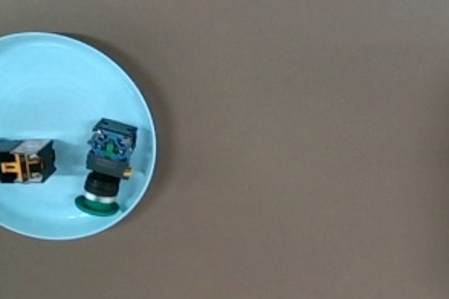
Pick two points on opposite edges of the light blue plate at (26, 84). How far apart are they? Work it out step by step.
Real span ≈ 18.2 cm
Opposite edges: (45, 34), (45, 238)
Apparent span = 238 − 34 = 204 px
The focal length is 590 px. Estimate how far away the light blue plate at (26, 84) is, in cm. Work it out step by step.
Depth = focal length × real span / apparent span = 590 × 18.2 / 204 = 52.6 cm
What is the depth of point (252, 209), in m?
0.54
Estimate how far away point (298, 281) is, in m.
0.57
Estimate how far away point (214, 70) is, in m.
0.50
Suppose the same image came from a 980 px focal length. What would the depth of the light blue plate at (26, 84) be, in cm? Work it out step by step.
Depth = focal length × real span / apparent span = 980 × 18.2 / 204 = 87.4 cm
